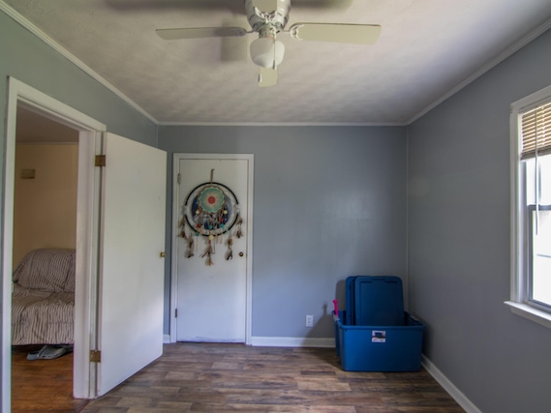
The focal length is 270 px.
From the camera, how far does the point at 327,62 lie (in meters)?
1.70

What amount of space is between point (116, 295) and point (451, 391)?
2653 millimetres

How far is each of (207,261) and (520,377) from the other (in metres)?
2.50

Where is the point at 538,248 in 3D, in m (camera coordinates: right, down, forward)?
(1.41, 0.22, 1.44)

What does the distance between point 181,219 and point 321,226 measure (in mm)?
1509

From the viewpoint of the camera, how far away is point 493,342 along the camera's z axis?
5.48ft

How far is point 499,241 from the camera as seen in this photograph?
1643mm

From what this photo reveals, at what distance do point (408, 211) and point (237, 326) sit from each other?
2.17 metres

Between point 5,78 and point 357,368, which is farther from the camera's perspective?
point 357,368

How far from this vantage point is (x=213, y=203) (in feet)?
9.33

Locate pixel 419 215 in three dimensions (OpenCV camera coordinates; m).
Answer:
(1.39, 0.08, 2.58)

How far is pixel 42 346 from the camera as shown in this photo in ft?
8.75

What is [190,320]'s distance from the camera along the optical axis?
285 cm

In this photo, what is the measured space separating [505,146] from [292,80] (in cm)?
141

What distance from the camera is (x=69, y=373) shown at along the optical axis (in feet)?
7.44

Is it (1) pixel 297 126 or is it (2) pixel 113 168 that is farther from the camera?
(1) pixel 297 126

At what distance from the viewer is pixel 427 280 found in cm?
243

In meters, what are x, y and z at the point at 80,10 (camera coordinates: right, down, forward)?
(-0.94, -0.95, 1.28)

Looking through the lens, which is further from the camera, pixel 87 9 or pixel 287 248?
pixel 287 248

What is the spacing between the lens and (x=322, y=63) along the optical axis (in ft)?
5.62

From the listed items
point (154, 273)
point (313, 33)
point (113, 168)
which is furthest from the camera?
point (154, 273)

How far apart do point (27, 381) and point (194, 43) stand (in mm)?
2864

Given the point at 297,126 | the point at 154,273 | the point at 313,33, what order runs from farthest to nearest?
1. the point at 297,126
2. the point at 154,273
3. the point at 313,33
